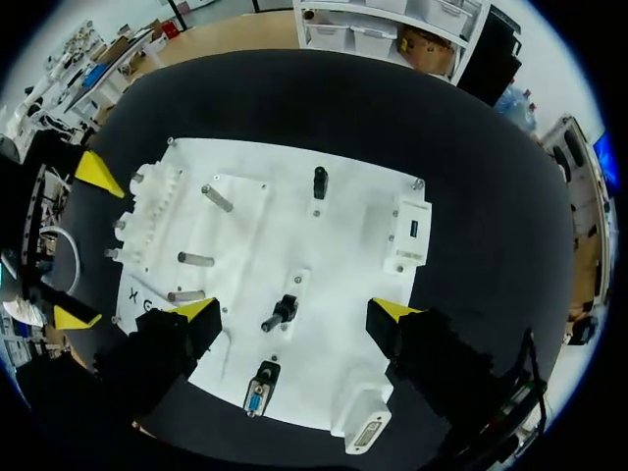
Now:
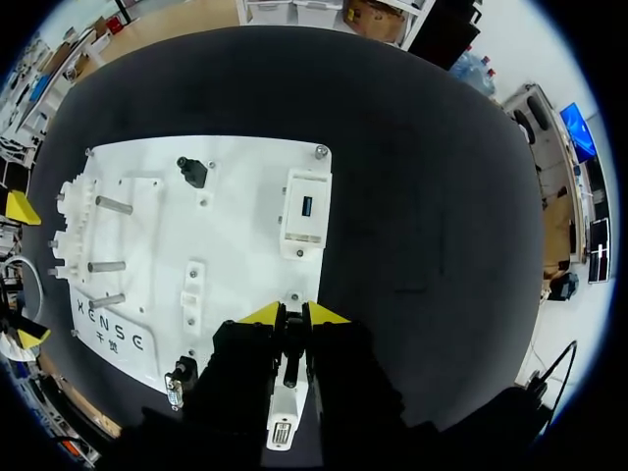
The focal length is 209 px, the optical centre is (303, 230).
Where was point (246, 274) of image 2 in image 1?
[351, 283]
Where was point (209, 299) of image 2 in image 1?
[307, 305]
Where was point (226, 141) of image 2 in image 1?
[335, 161]
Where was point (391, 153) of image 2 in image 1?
[465, 191]
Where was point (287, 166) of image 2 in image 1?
[391, 192]
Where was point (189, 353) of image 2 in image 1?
[272, 359]
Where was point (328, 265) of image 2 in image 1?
[416, 281]
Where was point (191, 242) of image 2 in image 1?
[298, 249]
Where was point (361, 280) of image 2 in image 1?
[438, 296]
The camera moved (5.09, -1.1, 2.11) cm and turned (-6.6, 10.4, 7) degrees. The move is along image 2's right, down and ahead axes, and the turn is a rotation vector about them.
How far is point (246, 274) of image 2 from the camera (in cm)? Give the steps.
In image 1: (351, 283)
Lens distortion: small
Without the rotation = (351, 283) rotated by (6.6, -10.4, -7) degrees = (316, 253)
Shift in x = 316 − 246 = 70 px
Pixels from centre = 316 − 303 = 13 px
Depth = (focal length × move right − pixels from centre × move ahead) ÷ shift = (209 × 5.09 − 13 × 2.11) ÷ 70 = (1063.81 − 27.43) ÷ 70 = 1036.38 ÷ 70 = 14.8 cm
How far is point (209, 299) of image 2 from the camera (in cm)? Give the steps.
In image 1: (307, 305)
Lens distortion: too large to triangulate
Depth by eye ≈ 13.5 cm
